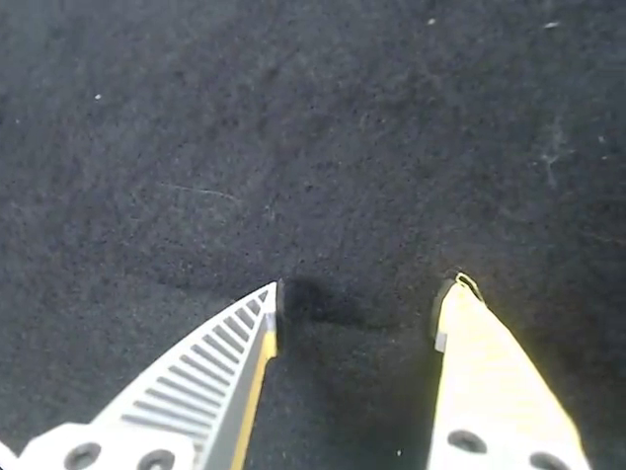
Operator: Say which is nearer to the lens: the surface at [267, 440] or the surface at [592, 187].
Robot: the surface at [592, 187]
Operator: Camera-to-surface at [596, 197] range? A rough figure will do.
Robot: 11 cm
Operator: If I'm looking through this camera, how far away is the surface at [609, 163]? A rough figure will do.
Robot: 11 cm
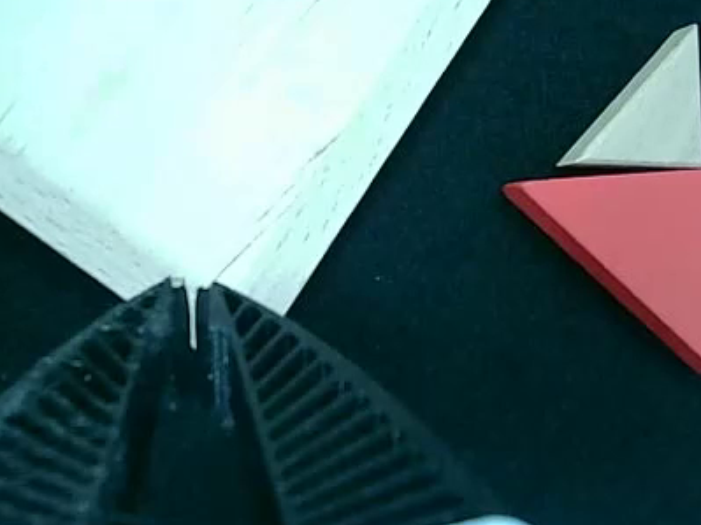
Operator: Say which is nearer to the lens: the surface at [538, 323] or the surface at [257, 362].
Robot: the surface at [257, 362]
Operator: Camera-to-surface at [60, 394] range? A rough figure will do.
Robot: 10 cm
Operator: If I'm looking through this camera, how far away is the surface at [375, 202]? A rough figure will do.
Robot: 18 cm
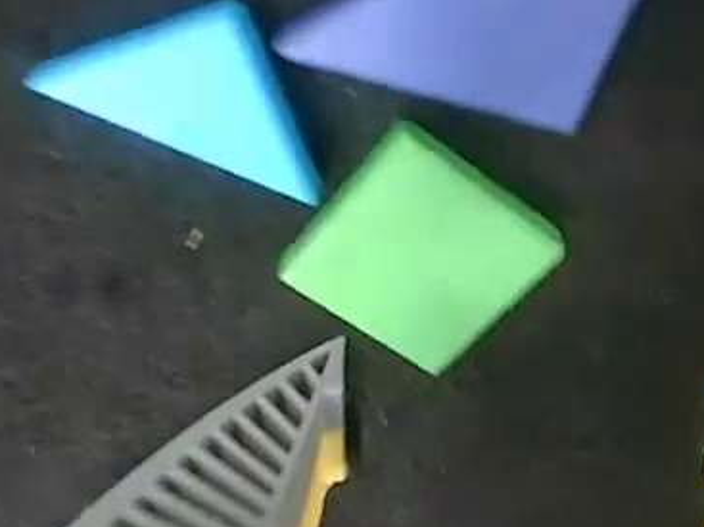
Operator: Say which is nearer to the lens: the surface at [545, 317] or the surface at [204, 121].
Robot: the surface at [204, 121]
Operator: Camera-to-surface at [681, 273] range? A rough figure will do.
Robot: 15 cm
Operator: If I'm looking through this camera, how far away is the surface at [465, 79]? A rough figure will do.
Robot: 12 cm
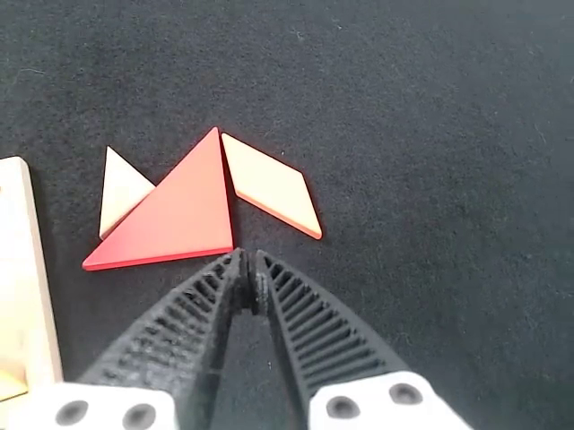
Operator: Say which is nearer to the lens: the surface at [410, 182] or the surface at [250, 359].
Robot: the surface at [250, 359]
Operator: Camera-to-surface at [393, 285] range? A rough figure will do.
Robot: 20 cm
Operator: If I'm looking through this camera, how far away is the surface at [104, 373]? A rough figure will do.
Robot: 9 cm
